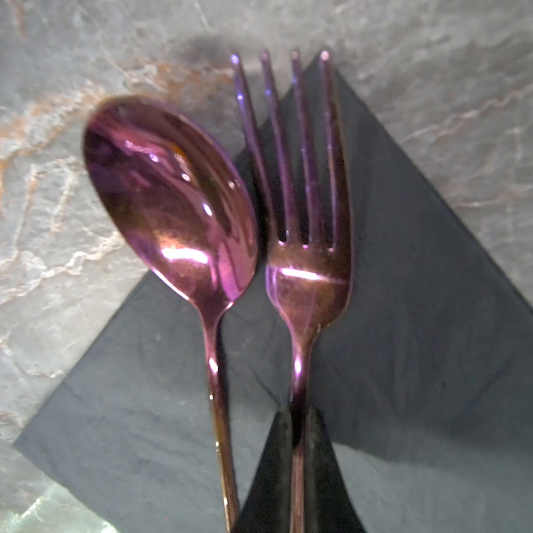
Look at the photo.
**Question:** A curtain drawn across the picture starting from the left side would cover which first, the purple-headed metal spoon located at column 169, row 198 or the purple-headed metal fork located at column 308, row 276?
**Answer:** The purple-headed metal spoon

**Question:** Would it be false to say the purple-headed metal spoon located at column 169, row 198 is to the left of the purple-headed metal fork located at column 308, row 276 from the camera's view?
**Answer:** No

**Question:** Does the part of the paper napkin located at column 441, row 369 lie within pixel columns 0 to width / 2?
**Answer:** No

